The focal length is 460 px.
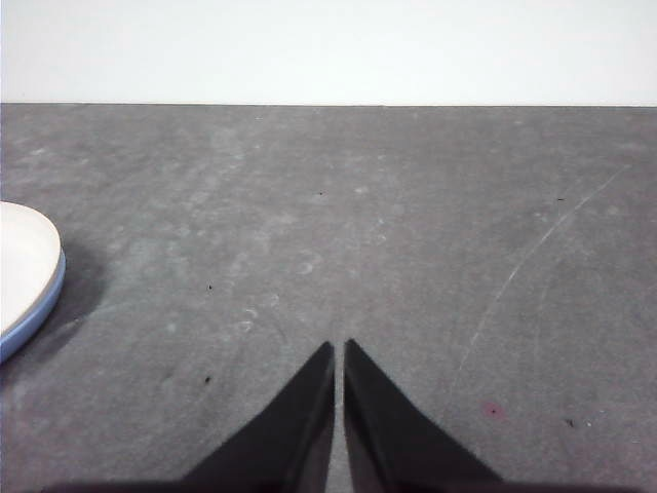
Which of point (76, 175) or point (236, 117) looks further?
point (236, 117)

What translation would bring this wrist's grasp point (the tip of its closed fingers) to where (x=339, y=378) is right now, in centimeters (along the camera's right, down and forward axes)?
(0.0, 4.7, 14.1)

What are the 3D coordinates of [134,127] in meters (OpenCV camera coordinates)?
(-0.279, -0.162, 0.643)

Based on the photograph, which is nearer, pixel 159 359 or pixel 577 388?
pixel 577 388

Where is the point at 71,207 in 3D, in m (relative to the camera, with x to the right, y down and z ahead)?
(-0.257, -0.036, 0.451)

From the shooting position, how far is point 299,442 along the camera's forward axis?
0.076 meters

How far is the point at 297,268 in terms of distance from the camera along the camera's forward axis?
0.358 meters

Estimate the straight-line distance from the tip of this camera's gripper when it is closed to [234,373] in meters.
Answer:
0.166

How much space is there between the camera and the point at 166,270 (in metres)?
0.359

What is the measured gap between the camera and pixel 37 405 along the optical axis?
0.838ft

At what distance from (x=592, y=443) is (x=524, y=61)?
0.561 m

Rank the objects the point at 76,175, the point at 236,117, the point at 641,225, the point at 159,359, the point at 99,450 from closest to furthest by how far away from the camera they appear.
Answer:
1. the point at 99,450
2. the point at 159,359
3. the point at 641,225
4. the point at 76,175
5. the point at 236,117

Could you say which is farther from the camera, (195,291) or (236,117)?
(236,117)

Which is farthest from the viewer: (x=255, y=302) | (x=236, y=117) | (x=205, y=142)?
(x=236, y=117)

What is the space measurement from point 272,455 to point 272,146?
530 mm

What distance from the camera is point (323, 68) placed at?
67.8 cm

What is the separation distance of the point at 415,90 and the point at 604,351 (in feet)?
1.635

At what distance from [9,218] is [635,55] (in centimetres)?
74.5

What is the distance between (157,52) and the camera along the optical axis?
0.693 metres

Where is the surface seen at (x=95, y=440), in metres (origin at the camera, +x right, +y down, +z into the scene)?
(-0.122, 0.099, 0.236)

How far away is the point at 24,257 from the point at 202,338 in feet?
0.539

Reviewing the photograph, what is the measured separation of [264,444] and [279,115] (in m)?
0.642

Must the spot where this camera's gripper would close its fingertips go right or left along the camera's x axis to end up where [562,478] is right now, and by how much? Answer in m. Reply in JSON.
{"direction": "right", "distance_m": 0.103}

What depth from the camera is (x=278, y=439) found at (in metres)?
0.077

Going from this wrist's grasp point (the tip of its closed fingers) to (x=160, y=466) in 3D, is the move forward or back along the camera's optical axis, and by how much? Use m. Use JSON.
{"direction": "forward", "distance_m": 0.100}

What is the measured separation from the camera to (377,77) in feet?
2.222

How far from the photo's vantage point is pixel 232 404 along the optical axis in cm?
25.3
